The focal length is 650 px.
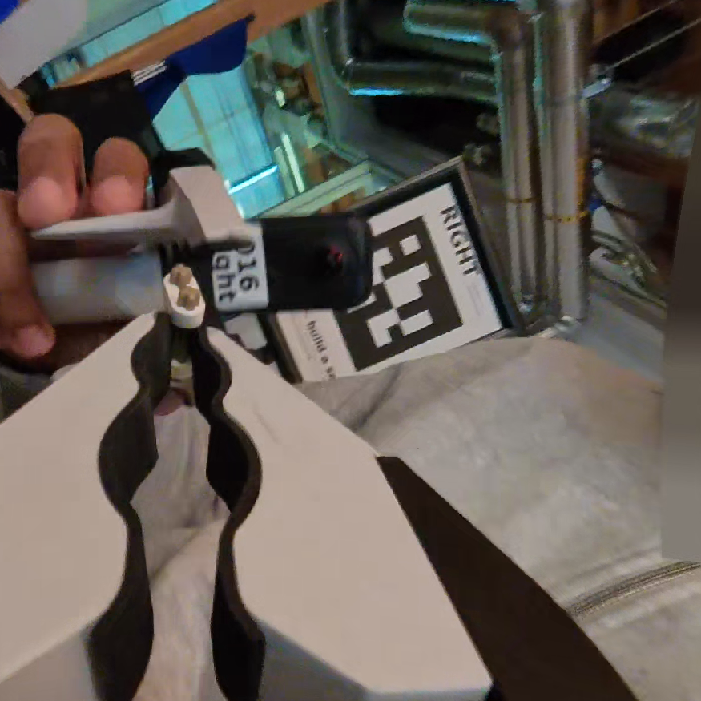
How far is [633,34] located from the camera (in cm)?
319.8

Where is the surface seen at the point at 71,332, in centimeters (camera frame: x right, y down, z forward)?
(-11.0, -0.7, 23.7)

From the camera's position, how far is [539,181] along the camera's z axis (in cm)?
322.2

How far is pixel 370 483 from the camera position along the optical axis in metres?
0.092

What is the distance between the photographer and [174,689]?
0.201 meters

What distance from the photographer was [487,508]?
0.315 meters

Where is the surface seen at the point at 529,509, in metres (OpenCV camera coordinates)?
(0.074, 0.073, 0.313)

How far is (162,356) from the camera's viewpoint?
4.62 inches

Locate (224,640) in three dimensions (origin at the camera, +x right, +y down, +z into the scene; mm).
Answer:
(-15, 35, 73)

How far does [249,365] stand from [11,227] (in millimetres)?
147

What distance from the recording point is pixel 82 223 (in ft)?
0.579

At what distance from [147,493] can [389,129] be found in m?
4.532

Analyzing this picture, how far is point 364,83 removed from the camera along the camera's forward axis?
13.531 feet

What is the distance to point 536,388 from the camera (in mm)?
378
